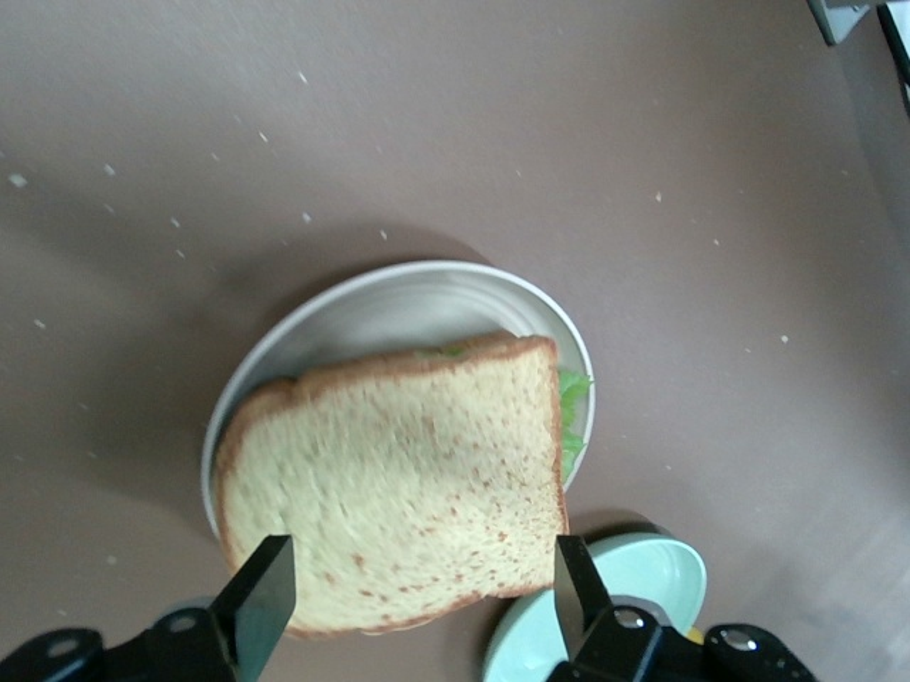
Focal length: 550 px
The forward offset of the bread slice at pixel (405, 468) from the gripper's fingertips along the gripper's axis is 74 mm.
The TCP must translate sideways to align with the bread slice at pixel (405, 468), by 13 mm to the left.
